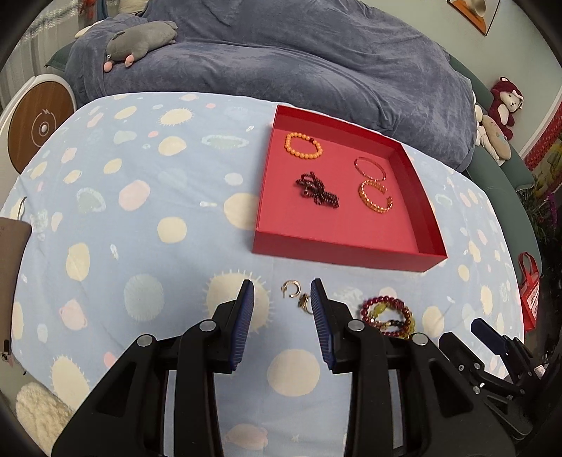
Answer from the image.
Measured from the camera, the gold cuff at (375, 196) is 12.2 inches away.
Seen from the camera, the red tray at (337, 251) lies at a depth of 8.1 inches.
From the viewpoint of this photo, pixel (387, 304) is 8.6 inches away.
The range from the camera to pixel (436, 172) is 16.7 inches.
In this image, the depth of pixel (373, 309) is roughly 8.5 inches.
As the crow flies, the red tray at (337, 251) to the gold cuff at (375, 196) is 6.2 inches.
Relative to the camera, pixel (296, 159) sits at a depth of 12.3 inches.
